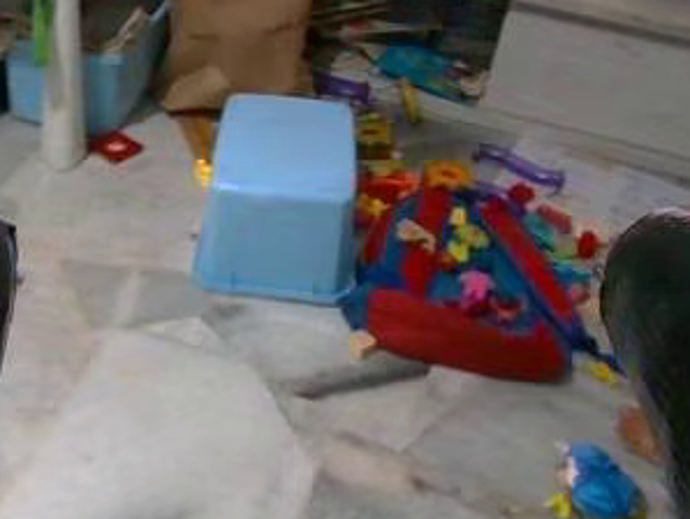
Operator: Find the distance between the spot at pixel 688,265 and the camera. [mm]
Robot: It's 91 mm away.
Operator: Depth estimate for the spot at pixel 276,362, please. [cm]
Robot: The camera is 125.5 cm from the spot at pixel 276,362.
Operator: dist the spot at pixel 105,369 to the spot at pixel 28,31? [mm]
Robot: The distance is about 631 mm.
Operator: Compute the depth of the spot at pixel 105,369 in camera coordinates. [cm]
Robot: The spot at pixel 105,369 sits about 119.0 cm away.
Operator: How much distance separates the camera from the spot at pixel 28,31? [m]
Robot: It's roughly 1.478 m from the lens.
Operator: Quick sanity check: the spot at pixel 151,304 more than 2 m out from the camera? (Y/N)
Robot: N.
